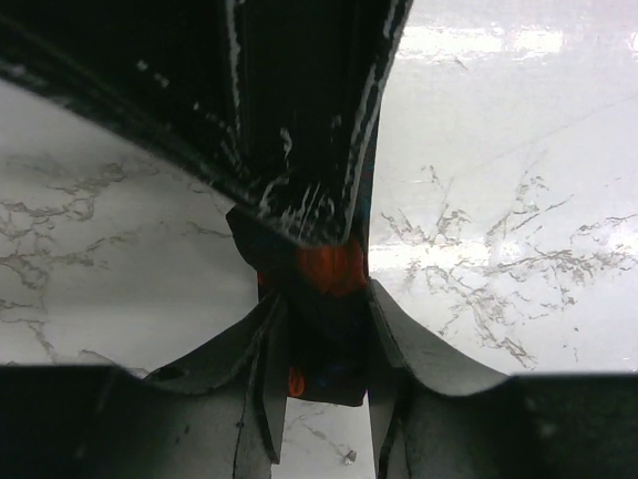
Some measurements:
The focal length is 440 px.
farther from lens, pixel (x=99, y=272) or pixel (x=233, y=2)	pixel (x=99, y=272)
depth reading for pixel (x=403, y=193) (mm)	152
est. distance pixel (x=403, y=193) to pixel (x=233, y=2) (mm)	101
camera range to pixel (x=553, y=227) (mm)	157
